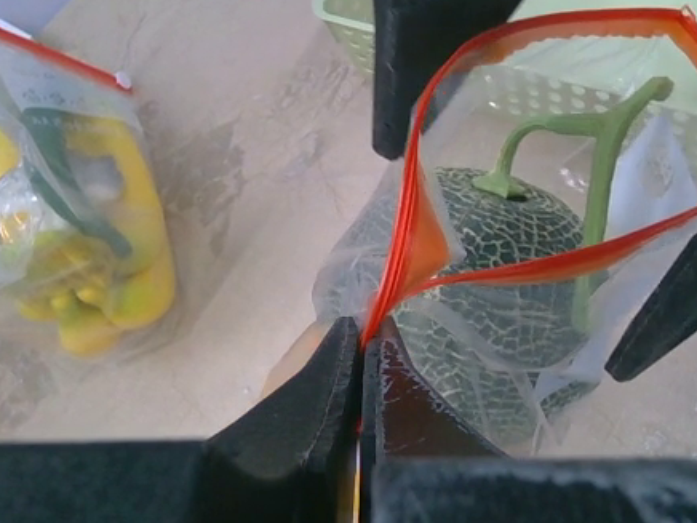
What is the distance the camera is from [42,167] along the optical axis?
1.136 feet

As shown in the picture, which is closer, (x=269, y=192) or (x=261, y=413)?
(x=261, y=413)

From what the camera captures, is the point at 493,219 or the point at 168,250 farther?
the point at 168,250

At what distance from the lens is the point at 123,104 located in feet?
1.662

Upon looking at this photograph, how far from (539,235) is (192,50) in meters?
0.437

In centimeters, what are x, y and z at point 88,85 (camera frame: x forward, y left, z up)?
(47.2, 19.3, 13.2)

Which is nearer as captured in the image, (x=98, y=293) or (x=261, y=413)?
(x=261, y=413)

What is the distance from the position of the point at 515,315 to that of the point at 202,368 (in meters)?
0.303

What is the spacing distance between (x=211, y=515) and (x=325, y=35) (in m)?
0.521

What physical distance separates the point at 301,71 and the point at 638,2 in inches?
10.56

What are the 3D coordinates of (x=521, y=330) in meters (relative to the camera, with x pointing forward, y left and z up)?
(0.190, -0.054, -0.021)

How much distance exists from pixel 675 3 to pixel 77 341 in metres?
0.467

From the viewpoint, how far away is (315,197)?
1.521ft

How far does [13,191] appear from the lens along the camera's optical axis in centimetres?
33.5

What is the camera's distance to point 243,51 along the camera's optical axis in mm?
538

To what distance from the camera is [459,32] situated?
156mm

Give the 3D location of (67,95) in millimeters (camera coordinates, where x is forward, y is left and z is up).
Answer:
(437, 193, 115)

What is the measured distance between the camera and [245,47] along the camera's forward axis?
53.9cm

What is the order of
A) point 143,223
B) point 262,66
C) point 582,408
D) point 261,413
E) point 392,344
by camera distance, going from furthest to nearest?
point 262,66 > point 143,223 > point 582,408 > point 392,344 > point 261,413

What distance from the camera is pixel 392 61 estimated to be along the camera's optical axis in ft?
0.495

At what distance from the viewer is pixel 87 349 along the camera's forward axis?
401mm

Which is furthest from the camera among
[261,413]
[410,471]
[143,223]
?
[143,223]

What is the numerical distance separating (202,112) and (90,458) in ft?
1.711
